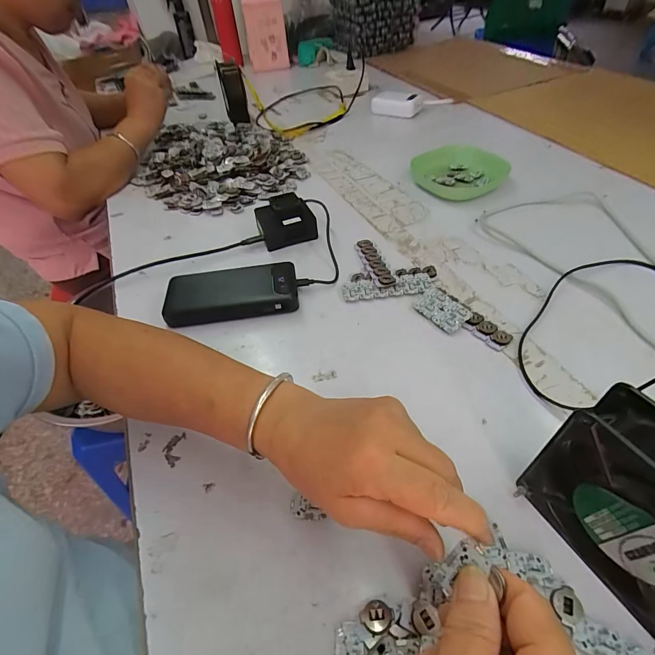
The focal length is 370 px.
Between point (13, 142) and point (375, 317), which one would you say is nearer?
point (375, 317)

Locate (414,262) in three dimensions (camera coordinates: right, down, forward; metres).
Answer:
(0.116, -0.086, 0.496)

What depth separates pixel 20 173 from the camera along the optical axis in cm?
57.7

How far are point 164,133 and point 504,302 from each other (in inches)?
32.38

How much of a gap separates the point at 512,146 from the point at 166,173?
2.184 ft

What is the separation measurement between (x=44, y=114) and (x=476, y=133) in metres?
0.788

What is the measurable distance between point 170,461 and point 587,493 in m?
0.316

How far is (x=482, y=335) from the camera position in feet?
1.318

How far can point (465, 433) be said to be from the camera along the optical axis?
12.90 inches

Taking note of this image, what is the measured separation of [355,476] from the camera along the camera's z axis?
19.1cm

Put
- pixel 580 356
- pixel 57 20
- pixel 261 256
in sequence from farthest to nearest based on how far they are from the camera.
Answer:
pixel 57 20
pixel 261 256
pixel 580 356

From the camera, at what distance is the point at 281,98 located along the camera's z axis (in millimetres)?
1028

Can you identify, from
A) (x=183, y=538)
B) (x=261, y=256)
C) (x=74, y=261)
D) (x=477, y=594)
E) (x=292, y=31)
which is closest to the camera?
(x=477, y=594)

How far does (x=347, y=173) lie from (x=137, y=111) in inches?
16.61

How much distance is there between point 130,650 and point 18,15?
92.1cm

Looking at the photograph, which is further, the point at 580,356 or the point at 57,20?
the point at 57,20

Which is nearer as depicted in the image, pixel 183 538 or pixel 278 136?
pixel 183 538

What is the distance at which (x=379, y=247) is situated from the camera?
1.693 ft

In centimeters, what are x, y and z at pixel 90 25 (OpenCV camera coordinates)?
(-93.1, -118.8, 146.5)

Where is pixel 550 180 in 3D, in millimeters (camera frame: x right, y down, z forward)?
(370, -244, 617)

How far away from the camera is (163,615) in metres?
0.255

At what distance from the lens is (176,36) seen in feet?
3.996

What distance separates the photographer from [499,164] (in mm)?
626
